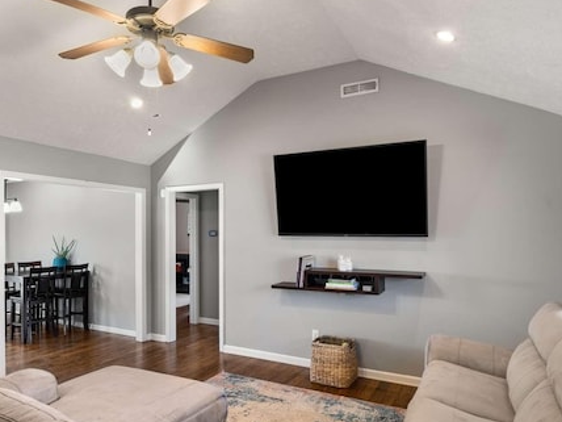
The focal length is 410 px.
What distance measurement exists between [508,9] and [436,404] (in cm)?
214

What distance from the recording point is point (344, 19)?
3.43m

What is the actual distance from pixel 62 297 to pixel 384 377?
461 centimetres

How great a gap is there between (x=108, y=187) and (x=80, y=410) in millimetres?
3450

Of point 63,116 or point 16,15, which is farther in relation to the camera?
point 63,116

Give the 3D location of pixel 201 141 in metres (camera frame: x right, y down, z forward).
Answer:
(-1.01, -0.87, 5.21)

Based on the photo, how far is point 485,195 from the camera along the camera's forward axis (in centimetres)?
386

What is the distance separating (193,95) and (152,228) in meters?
2.01

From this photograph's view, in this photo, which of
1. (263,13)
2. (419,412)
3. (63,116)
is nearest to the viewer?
(419,412)

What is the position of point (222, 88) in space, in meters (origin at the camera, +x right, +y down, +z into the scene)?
(-0.67, -1.38, 4.71)

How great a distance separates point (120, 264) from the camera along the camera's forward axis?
5.96 metres

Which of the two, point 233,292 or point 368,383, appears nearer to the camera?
point 368,383

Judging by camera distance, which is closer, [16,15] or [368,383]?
[16,15]

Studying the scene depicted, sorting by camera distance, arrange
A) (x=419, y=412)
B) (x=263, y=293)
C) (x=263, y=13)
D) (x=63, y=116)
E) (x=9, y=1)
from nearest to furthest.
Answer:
(x=419, y=412), (x=9, y=1), (x=263, y=13), (x=63, y=116), (x=263, y=293)

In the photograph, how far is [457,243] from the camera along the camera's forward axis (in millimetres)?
3943

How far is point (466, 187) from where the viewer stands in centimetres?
392

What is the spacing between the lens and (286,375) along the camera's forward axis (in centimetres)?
424

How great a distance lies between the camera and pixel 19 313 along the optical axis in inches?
245

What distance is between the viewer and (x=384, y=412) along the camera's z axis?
11.1 feet

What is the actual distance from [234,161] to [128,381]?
9.92 ft

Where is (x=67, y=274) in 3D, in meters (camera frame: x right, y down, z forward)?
(-3.14, 0.93, 5.83)

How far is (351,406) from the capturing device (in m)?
3.48

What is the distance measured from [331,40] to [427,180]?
158 centimetres
